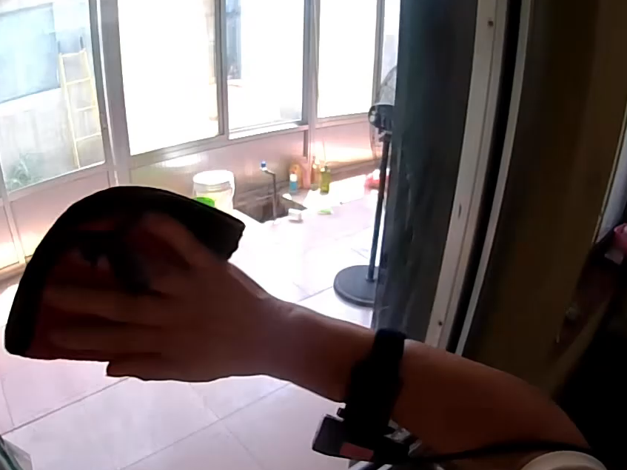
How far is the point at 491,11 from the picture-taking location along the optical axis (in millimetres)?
485

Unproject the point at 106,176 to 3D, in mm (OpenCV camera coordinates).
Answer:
(-1576, -493, 3250)

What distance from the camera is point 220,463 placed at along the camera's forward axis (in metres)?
1.56

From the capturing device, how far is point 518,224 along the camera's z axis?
524 mm

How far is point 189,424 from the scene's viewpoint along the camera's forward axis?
5.678 feet

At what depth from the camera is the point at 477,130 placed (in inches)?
21.51

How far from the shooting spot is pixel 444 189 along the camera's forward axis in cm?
64.2

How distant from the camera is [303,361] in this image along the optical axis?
0.998 ft

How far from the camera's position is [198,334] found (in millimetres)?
282

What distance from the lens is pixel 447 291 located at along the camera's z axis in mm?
673
